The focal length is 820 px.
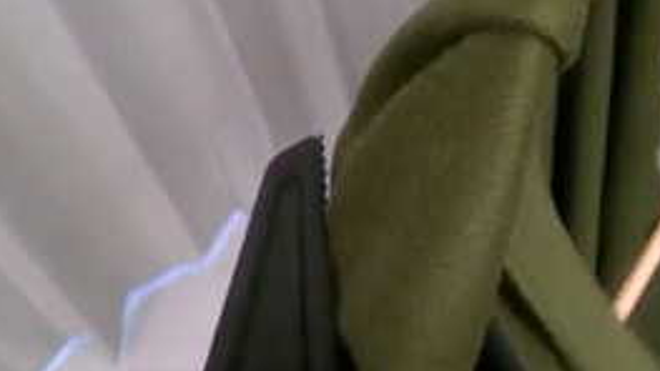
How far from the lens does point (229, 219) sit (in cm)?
157.3

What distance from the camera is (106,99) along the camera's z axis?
1.245 m

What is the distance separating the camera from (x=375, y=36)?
60.88 inches

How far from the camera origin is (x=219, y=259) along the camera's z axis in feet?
5.073

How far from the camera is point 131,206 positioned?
140.5 centimetres

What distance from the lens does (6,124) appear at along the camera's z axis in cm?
117.4
